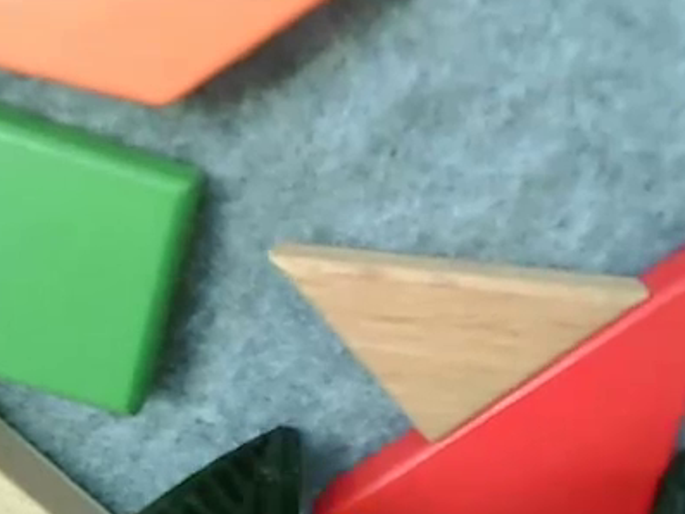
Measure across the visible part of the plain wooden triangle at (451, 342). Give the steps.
Actual size ≈ 2.5 cm
Endpoints: (441, 436), (460, 261)
Size in pixels = √((460 − 441)² + (436 − 261)²) = 176 px
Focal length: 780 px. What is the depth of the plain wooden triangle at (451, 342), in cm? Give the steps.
Depth = focal length × actual size / size in pixels = 780 × 2.5 / 176 = 11.1 cm
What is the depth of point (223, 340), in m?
0.115
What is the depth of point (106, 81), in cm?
9.2
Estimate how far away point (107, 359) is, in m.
0.107
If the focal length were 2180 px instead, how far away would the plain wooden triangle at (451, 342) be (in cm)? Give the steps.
Depth = focal length × actual size / size in pixels = 2180 × 2.5 / 176 = 31.0 cm
